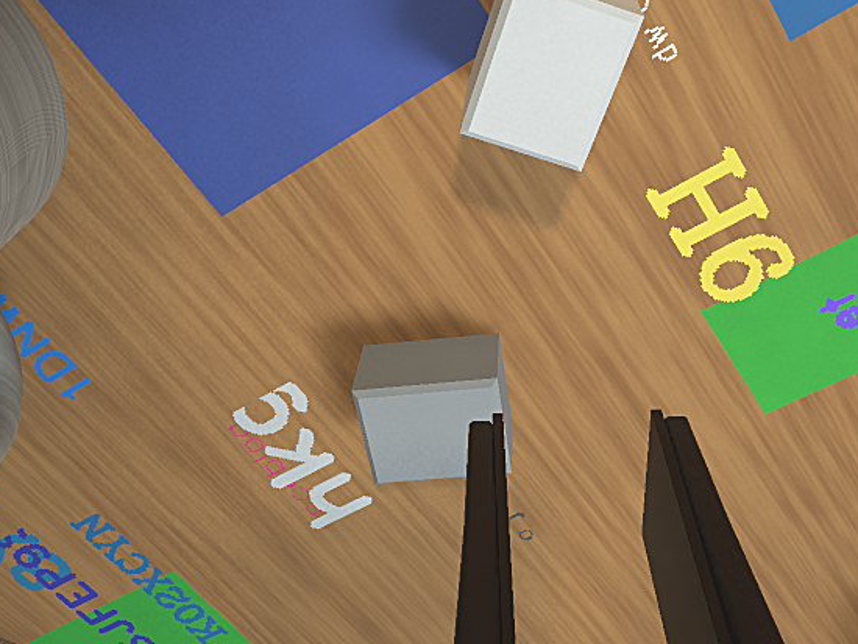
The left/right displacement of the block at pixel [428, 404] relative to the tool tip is 2cm left.
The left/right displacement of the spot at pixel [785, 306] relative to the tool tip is 7cm right.
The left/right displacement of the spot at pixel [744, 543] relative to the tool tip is 7cm right.
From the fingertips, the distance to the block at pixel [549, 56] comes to 9cm.
